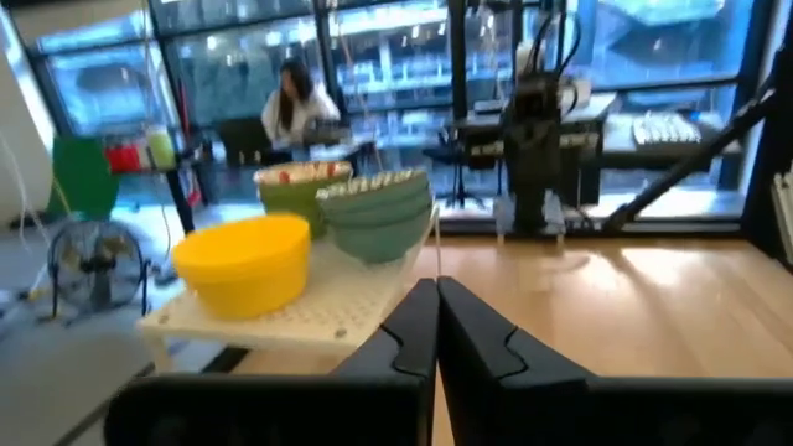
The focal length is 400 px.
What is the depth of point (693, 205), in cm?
76.7
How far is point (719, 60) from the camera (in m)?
2.648
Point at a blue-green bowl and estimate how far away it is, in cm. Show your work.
Position in the image: (376, 243)
Opposite edges: (337, 246), (425, 231)
Size in pixels = √((425 − 337)² + (246 − 231)²) = 89 px
True size ≈ 8.8 cm
Distance from the camera = focal length × true size ÷ size in pixels = 400 × 8.8 ÷ 89 = 39.6 cm
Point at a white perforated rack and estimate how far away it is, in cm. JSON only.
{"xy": [353, 292], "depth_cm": 36.4}
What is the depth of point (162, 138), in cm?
220.4
